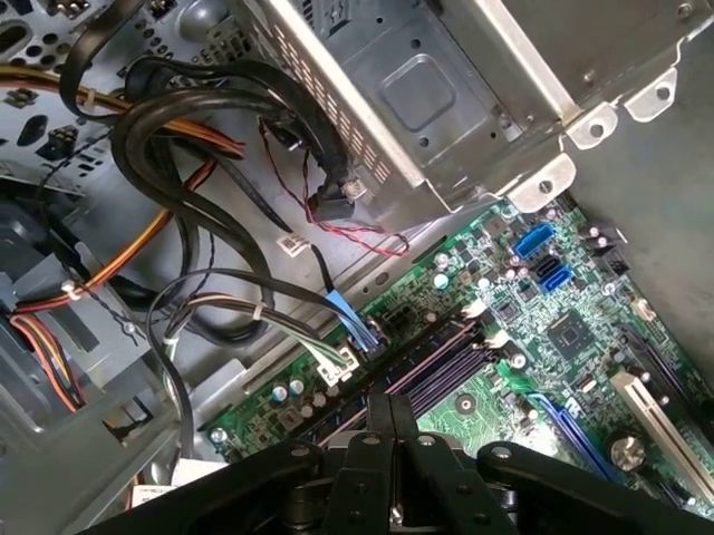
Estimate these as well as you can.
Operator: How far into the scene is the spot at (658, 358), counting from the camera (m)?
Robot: approximately 0.242 m
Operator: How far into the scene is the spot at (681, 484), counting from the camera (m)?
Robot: approximately 0.254 m
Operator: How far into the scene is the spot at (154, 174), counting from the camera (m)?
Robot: approximately 0.161 m
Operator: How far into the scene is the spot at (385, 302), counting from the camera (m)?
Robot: approximately 0.245 m
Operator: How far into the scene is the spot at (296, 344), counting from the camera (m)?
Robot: approximately 0.252 m
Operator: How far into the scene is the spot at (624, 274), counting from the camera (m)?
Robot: approximately 0.250 m
